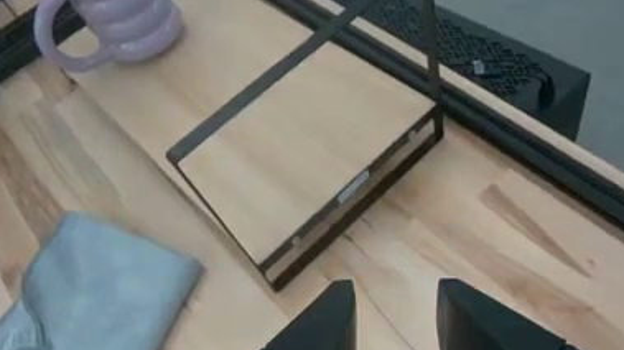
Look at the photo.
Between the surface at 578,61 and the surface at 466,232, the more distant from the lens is the surface at 578,61.
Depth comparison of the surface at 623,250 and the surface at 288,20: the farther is the surface at 288,20.
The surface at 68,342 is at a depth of 439 millimeters.
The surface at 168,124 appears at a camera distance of 515 millimeters.
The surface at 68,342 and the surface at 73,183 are 185 millimeters apart.
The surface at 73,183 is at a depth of 564 millimeters.
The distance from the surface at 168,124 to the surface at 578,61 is 1488 millimeters.
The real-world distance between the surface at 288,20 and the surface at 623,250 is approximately 381 millimeters.
